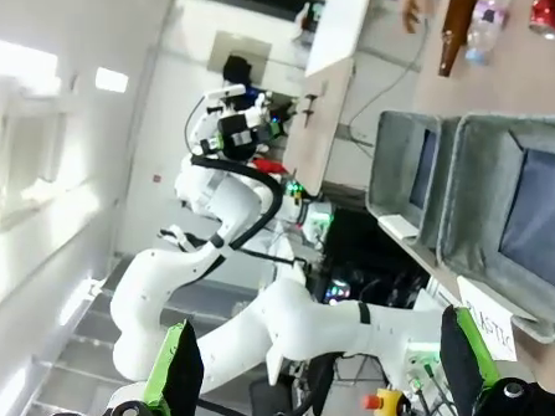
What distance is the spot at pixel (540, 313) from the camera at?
Maybe 42.7 cm.
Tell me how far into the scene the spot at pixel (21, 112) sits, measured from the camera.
Approximately 287.6 cm.
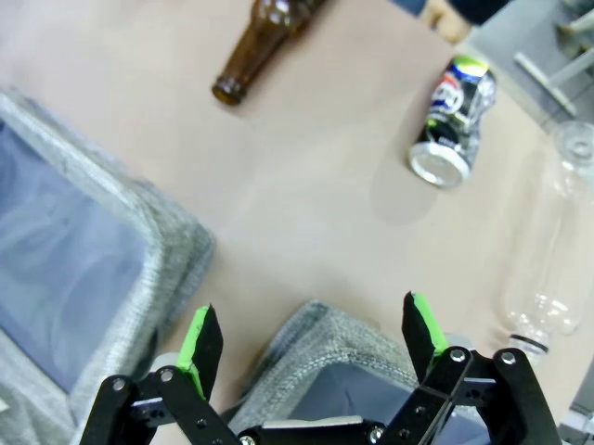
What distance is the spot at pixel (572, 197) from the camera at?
Maybe 27.1 cm.
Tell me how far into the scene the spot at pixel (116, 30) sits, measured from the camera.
Approximately 22.2 cm.
